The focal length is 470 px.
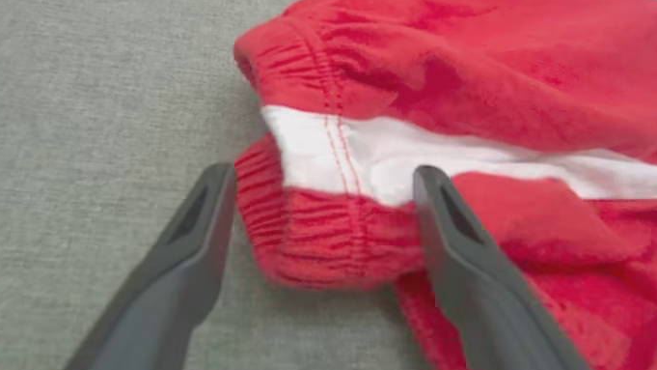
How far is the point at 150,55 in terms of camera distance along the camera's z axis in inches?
7.00

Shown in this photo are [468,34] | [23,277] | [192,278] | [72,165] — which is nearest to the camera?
[192,278]

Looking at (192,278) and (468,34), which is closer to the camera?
(192,278)

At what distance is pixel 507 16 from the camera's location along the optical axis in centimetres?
17.6

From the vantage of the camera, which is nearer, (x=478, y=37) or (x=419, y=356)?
(x=419, y=356)

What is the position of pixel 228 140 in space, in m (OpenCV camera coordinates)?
(-0.034, -0.015, 0.160)

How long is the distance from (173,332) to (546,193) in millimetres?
108

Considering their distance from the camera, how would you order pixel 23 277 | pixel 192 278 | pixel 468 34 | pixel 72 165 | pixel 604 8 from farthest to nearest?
pixel 604 8 → pixel 468 34 → pixel 72 165 → pixel 23 277 → pixel 192 278

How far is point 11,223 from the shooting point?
12.9 cm

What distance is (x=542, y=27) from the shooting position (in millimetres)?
175

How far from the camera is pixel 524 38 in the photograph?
166 mm

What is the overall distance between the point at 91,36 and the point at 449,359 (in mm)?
167

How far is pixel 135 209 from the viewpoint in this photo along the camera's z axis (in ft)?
0.455

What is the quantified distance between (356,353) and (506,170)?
6.7 centimetres

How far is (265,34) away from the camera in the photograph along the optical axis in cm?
12.9

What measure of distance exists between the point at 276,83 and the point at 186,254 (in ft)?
0.182

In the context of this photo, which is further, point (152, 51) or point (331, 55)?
point (152, 51)

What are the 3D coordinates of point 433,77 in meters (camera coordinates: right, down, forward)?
(0.029, -0.030, 0.128)

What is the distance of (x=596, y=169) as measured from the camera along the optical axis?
0.151 metres

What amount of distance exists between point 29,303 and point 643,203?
0.184 m

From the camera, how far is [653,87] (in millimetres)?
178

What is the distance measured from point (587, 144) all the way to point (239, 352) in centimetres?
12.0

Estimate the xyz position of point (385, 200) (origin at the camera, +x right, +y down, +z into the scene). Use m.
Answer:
(0.014, 0.004, 0.112)
